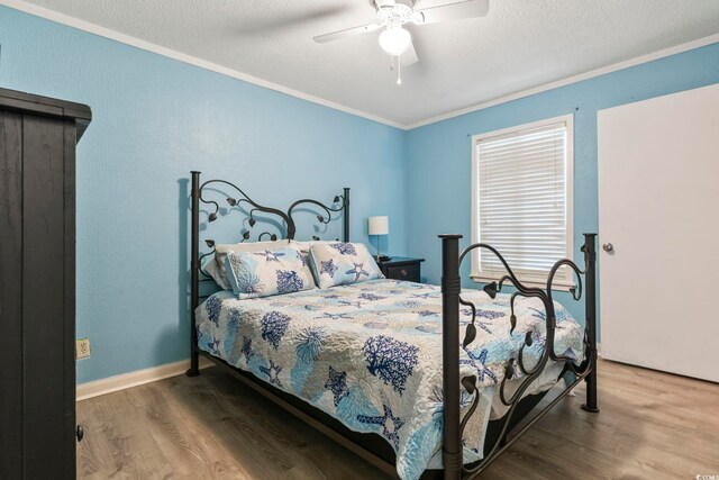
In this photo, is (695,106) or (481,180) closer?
(695,106)

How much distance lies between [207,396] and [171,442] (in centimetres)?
51

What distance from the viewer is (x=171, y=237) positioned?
2625 millimetres

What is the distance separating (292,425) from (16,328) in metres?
1.55

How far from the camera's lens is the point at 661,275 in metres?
2.59

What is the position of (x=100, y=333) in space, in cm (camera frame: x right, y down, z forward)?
(-169, 61, 232)

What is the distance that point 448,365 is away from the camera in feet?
3.64

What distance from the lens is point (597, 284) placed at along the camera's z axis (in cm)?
295

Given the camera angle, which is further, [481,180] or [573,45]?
[481,180]

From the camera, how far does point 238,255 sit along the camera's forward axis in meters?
2.44

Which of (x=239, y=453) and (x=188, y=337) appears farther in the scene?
(x=188, y=337)

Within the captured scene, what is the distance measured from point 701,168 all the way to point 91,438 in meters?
4.03

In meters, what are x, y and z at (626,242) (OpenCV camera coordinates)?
(2.06, 0.02, 2.75)

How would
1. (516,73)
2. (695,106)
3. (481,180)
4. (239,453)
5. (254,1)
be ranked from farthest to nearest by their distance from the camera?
(481,180) > (516,73) > (695,106) > (254,1) > (239,453)

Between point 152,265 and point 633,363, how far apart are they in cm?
364

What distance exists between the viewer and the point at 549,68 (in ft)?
9.55

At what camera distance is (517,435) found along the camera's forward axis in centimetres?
141

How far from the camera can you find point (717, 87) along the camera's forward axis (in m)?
2.37

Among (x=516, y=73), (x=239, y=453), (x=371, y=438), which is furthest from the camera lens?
(x=516, y=73)

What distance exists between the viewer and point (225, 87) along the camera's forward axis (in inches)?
114

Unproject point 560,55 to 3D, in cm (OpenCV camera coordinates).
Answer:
(153, -140, 271)

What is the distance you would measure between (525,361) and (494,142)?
8.84 ft

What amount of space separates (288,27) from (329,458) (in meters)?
2.51
